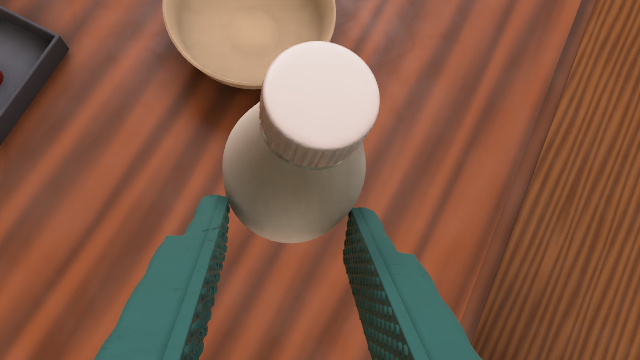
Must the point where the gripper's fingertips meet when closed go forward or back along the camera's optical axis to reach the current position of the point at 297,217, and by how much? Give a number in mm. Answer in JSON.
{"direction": "back", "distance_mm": 34}

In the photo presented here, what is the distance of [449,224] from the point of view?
40.3 cm

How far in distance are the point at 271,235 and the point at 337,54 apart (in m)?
0.084

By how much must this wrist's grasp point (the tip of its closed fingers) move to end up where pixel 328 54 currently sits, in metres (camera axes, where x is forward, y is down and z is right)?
(-0.072, -0.054, 0.016)

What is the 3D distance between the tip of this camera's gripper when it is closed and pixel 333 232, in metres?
0.185

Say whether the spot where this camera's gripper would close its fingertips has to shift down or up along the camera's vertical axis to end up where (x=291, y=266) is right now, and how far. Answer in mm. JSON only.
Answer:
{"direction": "down", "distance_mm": 45}

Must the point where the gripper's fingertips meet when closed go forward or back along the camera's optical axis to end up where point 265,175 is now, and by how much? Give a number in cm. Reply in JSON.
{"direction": "back", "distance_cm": 4.9}

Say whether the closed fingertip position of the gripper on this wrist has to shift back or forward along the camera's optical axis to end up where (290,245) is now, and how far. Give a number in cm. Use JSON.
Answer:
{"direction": "forward", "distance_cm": 17.5}

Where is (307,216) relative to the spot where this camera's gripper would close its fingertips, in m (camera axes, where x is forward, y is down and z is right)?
(-0.033, -0.007, 0.009)

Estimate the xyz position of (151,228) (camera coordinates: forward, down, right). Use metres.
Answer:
(0.372, 0.036, -0.126)

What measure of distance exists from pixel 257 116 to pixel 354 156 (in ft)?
0.107

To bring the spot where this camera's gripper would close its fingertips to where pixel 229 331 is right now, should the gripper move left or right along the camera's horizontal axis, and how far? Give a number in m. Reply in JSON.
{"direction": "left", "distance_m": 0.052}

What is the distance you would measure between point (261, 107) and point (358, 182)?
0.188ft

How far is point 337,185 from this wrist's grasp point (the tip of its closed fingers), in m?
0.052

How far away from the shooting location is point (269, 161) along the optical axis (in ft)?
0.498

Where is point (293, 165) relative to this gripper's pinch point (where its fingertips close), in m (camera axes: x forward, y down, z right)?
(-0.063, -0.024, 0.006)

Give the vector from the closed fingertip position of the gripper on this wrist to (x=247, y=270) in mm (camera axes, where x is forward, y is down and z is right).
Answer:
(167, 48, -41)

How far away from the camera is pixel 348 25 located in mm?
435

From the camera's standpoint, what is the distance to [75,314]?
0.351m

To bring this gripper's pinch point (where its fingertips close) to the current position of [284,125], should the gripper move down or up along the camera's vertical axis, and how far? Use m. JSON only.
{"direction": "up", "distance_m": 0.034}
